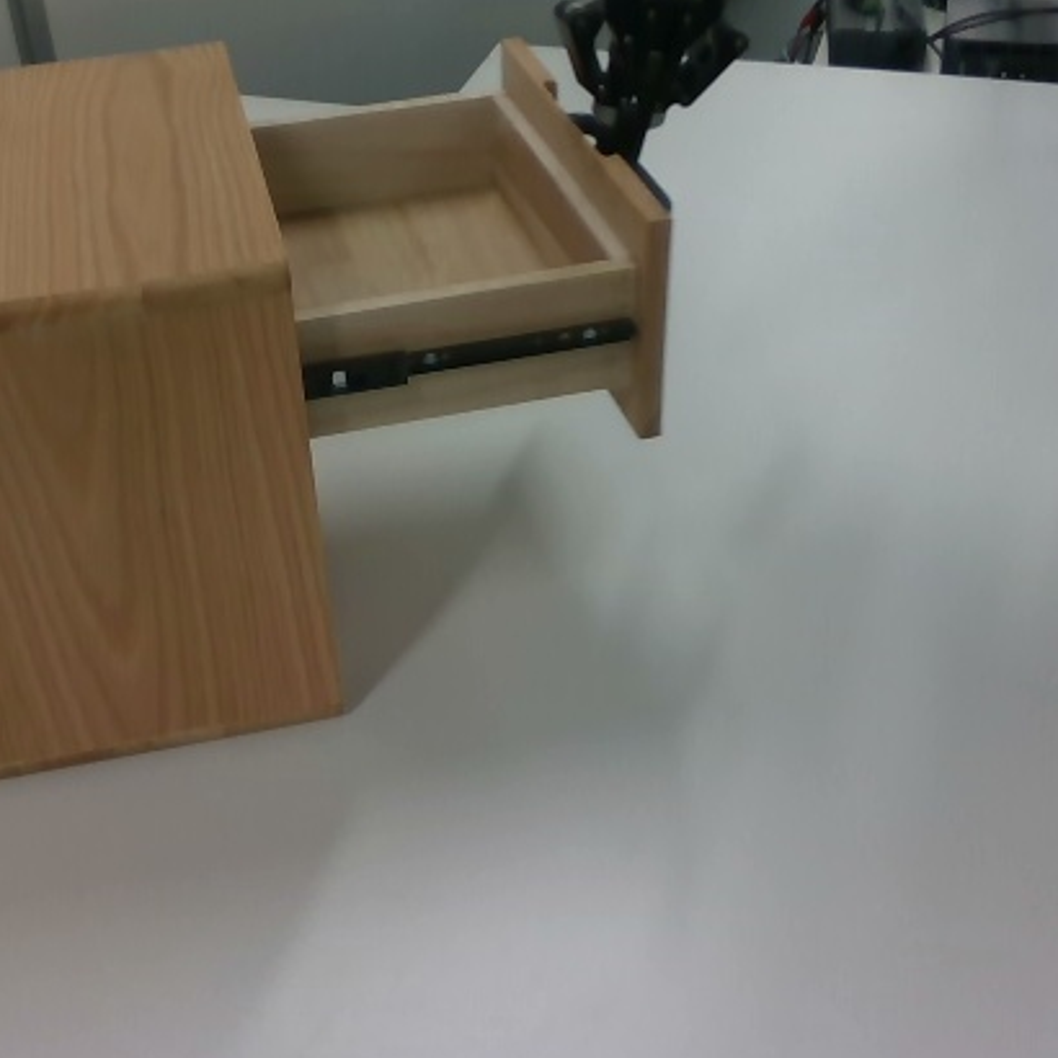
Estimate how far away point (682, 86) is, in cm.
102.5
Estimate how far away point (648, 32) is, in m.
0.99
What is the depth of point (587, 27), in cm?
97.9
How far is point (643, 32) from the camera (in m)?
0.98
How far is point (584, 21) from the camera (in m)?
0.98
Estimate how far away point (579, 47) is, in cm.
98.6
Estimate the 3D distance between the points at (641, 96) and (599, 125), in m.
0.03
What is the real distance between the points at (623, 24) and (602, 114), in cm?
6.6
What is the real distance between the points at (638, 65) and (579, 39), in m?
0.04
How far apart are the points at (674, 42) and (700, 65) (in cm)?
3.5
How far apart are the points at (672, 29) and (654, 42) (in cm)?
1.4
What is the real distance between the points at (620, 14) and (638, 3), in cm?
1.3
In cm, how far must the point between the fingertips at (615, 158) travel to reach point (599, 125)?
2.9
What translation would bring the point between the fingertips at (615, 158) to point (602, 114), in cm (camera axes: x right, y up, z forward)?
-1.1, 2.5, -1.8
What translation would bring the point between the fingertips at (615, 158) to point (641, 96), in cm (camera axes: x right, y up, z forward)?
1.4, 3.7, -1.9
